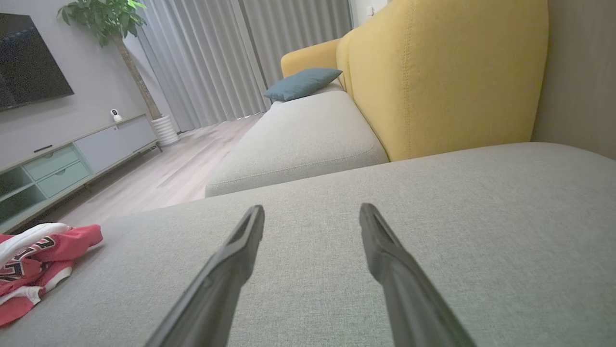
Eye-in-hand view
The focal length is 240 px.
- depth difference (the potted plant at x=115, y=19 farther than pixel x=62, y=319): 226 cm
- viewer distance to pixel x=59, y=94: 213 cm
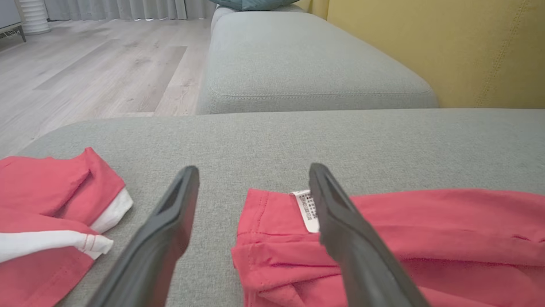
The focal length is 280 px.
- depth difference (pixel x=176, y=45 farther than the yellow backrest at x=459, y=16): 162 cm
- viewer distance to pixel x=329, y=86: 63 cm
